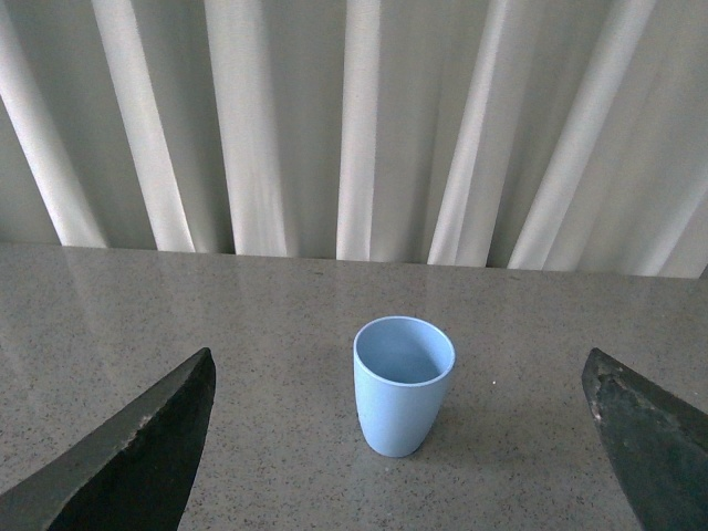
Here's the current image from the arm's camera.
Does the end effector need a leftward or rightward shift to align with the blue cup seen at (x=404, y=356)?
right
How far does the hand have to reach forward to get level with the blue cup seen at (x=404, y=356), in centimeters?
22.8
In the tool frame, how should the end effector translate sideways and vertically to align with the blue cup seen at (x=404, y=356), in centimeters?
right by 3.7, down by 19.5
